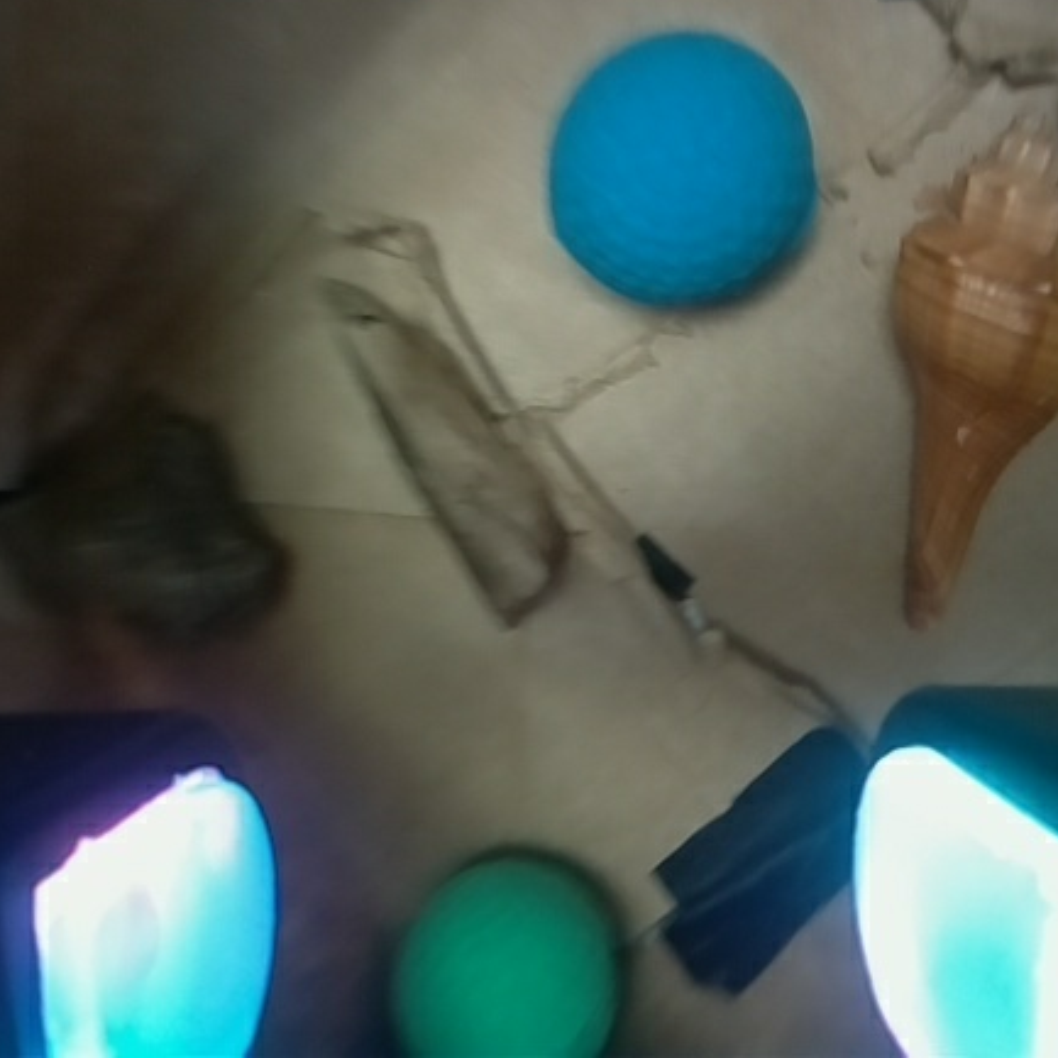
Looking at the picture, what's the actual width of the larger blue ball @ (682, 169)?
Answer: Roughly 39 mm
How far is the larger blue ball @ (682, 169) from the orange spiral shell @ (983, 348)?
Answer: Roughly 52 mm
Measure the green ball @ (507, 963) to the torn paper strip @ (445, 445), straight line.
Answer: Roughly 87 mm
